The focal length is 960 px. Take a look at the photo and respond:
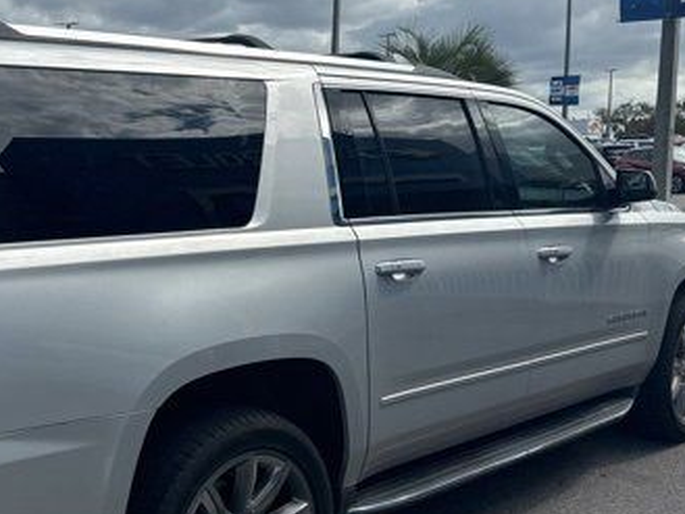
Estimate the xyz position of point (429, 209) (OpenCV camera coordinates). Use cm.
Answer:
(32, -18, 371)

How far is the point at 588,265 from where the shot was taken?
14.8 ft

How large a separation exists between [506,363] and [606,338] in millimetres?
883

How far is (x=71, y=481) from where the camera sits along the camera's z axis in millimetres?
2415

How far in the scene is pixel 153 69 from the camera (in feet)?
9.40

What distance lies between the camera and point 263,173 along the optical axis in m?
3.08

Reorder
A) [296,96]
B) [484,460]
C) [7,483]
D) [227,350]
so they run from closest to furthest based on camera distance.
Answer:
[7,483] < [227,350] < [296,96] < [484,460]

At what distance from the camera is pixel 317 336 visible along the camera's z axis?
10.1 feet

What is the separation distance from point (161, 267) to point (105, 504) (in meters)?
0.66

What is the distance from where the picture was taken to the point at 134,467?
8.42 feet

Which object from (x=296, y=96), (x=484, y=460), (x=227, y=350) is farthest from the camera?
(x=484, y=460)

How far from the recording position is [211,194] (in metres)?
2.90

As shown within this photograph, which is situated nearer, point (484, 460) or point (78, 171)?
point (78, 171)

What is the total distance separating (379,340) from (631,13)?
13619mm

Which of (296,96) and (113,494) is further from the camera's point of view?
(296,96)

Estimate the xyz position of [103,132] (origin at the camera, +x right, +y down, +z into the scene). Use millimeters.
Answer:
(-675, -354, 2652)

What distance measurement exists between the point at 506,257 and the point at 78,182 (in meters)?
1.99

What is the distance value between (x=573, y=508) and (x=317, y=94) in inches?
92.6

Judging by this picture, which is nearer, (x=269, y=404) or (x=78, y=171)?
(x=78, y=171)

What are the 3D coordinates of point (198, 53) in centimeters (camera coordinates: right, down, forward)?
(-46, -65, 305)

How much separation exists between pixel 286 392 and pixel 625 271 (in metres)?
2.22

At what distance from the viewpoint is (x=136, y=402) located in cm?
253

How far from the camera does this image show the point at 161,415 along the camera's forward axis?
2.75 meters
